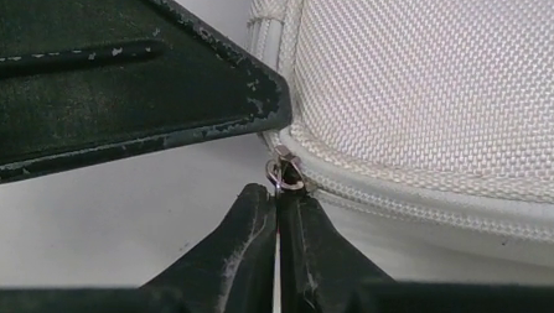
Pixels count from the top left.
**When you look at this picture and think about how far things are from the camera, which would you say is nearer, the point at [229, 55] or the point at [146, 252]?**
It looks like the point at [229, 55] is nearer.

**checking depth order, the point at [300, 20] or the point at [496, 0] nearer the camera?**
Pretty sure it's the point at [496, 0].

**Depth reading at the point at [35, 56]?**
Maybe 12 centimeters.

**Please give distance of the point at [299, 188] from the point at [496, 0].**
My estimate is 7 centimeters.

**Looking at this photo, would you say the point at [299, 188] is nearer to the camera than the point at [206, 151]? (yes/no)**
Yes.

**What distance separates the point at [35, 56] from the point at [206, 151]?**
Looks like 14 centimeters.

